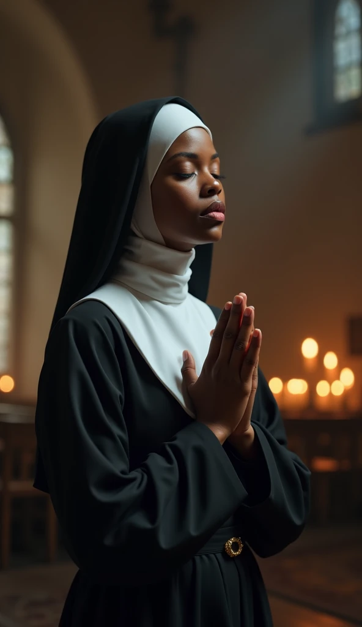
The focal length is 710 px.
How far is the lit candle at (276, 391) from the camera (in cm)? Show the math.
Edges: (268, 381), (281, 406)
Real span ≈ 27.0 cm
Span in the image = √((281 − 268)² + (406 − 381)²) = 28 px
Distance from the camera = focal length × real span ÷ span in the image = 710 × 27.0 ÷ 28 = 684.6 cm
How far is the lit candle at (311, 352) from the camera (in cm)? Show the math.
Edges: (309, 337), (309, 372)
Real span ≈ 32.8 cm
Span in the image = 372 − 337 = 35 px
Distance from the camera = focal length × real span ÷ span in the image = 710 × 32.8 ÷ 35 = 665.4 cm
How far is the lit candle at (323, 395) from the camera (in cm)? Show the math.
Edges: (323, 379), (322, 411)
Real span ≈ 29.5 cm
Span in the image = √((323 − 322)² + (411 − 379)²) = 32 px
Distance from the camera = focal length × real span ÷ span in the image = 710 × 29.5 ÷ 32 = 654.5 cm
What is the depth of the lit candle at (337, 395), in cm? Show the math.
Edges: (336, 379), (339, 412)
Real span ≈ 30.4 cm
Span in the image = √((339 − 336)² + (412 − 379)²) = 33 px
Distance from the camera = focal length × real span ÷ span in the image = 710 × 30.4 ÷ 33 = 654.1 cm
